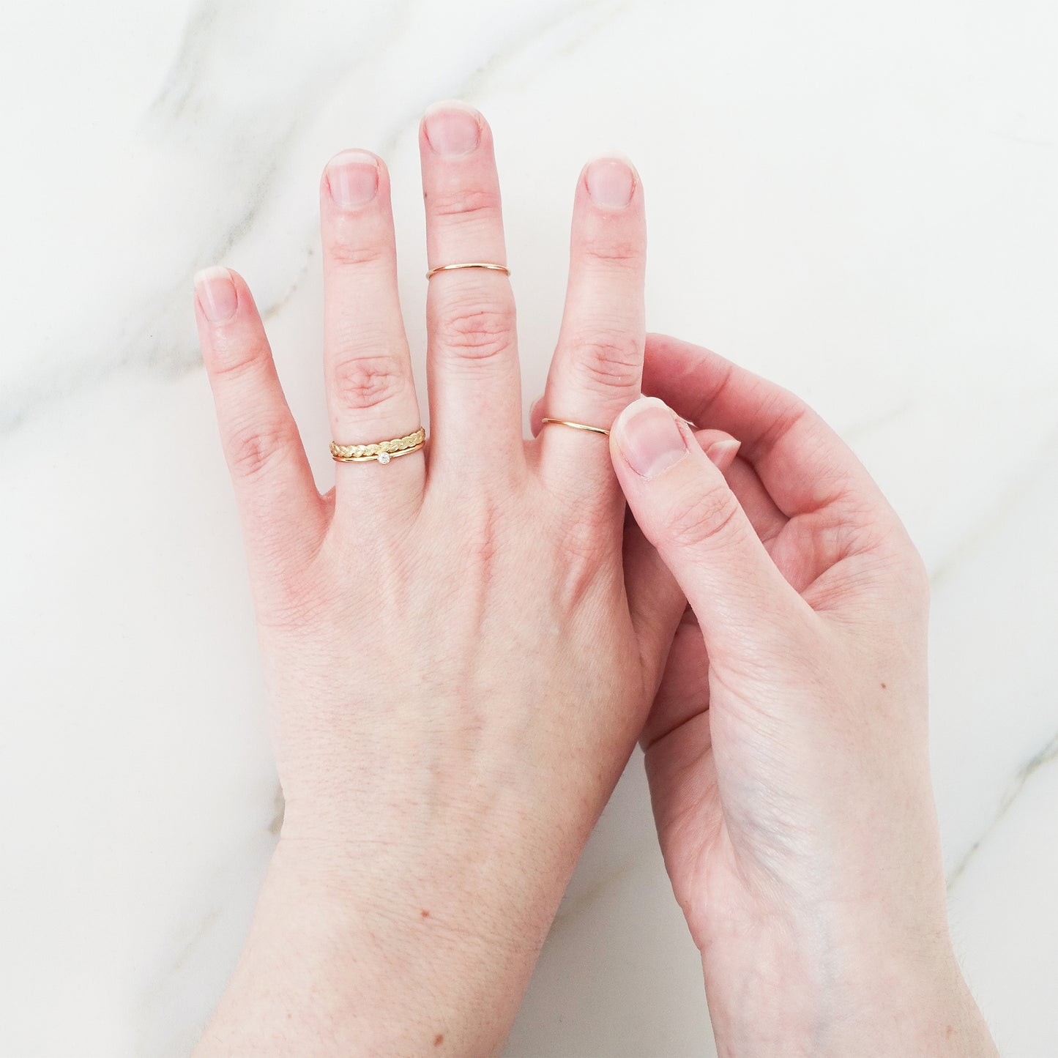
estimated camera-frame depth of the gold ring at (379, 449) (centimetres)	26.1
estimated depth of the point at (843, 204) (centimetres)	31.0
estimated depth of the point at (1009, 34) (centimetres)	31.5
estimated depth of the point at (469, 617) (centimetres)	26.3
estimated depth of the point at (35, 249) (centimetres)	27.7
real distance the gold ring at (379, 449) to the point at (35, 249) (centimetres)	9.0
